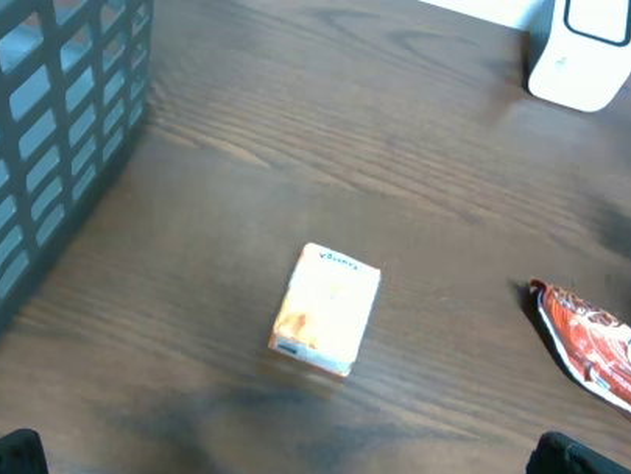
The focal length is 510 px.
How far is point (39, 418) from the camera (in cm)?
26.8
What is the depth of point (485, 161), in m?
0.450
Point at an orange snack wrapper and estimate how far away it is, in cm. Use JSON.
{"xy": [617, 367], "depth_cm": 33.4}
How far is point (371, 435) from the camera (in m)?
0.298
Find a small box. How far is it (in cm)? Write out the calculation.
Position in the image: (327, 304)
Edge pixels: (307, 363), (344, 257)
Size in the image = sqrt((344 - 307)**2 + (363 - 257)**2) = 112 px
Actual size ~ 7.3 cm
Depth = focal length * actual size / size in the image = 510 * 7.3 / 112 = 33.2 cm
